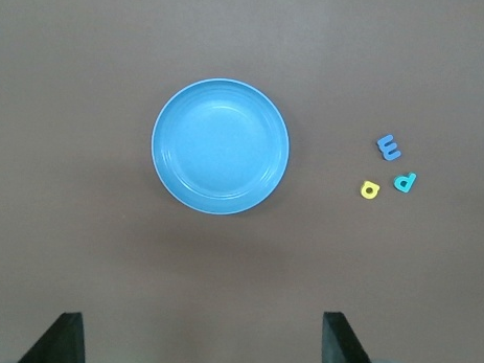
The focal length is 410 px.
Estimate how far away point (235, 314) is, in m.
0.66
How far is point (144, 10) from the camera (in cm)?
57.1
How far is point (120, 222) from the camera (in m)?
0.63
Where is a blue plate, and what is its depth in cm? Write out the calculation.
Position in the image: (221, 146)
Opposite edges: (151, 146), (289, 146)
Apparent size = 289 − 151 = 138 px
True size ≈ 19.9 cm
Distance = focal length × true size / apparent size = 410 × 19.9 / 138 = 59.1 cm
